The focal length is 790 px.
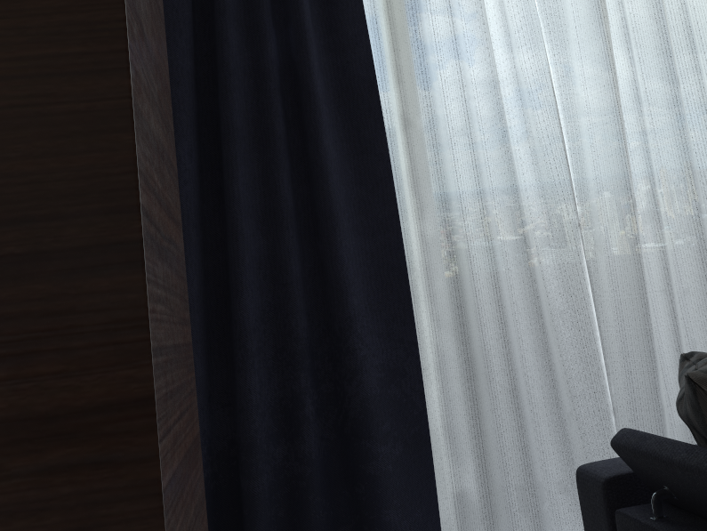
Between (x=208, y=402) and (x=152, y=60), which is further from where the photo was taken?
(x=208, y=402)

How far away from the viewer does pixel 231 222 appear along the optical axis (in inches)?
91.6

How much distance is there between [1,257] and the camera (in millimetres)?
715

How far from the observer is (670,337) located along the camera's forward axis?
2579 mm

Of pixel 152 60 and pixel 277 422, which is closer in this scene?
pixel 152 60

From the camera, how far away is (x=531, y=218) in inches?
102

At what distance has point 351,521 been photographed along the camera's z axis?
240cm

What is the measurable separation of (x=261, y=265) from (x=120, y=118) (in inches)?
64.8

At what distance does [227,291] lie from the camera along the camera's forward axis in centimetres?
239

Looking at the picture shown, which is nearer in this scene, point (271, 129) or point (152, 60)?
point (152, 60)

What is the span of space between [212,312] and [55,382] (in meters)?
1.69

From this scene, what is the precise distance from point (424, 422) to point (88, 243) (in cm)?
182

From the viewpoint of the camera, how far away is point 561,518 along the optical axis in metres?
2.50

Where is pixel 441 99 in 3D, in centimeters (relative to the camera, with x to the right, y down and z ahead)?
(30, -56, 260)

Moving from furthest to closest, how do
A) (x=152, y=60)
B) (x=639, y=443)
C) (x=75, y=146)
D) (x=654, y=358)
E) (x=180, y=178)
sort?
(x=654, y=358) > (x=180, y=178) > (x=639, y=443) > (x=152, y=60) > (x=75, y=146)

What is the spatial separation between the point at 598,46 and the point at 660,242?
2.24 ft

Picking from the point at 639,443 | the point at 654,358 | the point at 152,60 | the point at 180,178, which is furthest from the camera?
the point at 654,358

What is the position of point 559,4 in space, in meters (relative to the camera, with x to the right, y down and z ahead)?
(0.71, -0.90, 2.63)

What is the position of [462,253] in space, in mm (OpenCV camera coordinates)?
(350, -41, 2533)

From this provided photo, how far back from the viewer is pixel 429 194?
2.52m

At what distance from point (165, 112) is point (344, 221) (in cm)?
134

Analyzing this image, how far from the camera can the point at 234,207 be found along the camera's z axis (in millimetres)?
2328

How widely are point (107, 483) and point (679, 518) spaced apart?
1332 mm
